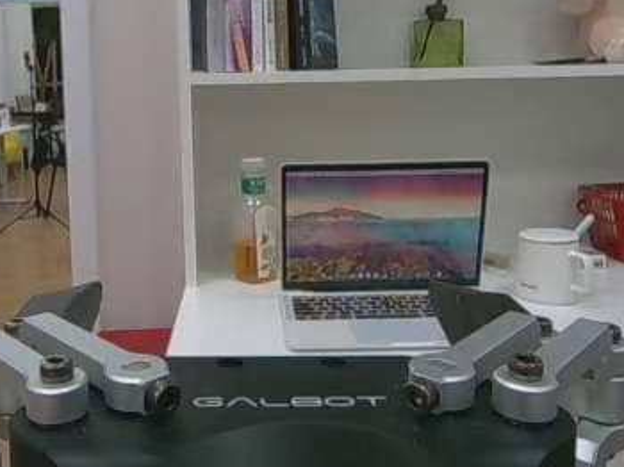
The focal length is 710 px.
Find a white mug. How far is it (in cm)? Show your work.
Location: (555, 275)
Opposite edges: (557, 303), (564, 229)
Size in pixels = sqrt((564 - 557)^2 + (303 - 229)^2) = 74 px
Physical size: about 10.6 cm
Distance from the camera = focal length * physical size / size in pixels = 710 * 10.6 / 74 = 101.7 cm
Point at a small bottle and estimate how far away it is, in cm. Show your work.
Location: (254, 253)
Opposite edges: (254, 159), (254, 282)
Size in pixels = 282 - 159 = 123 px
Physical size: about 19.9 cm
Distance from the camera = focal length * physical size / size in pixels = 710 * 19.9 / 123 = 114.9 cm
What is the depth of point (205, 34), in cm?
116.8
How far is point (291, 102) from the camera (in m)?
1.336
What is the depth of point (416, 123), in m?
1.335
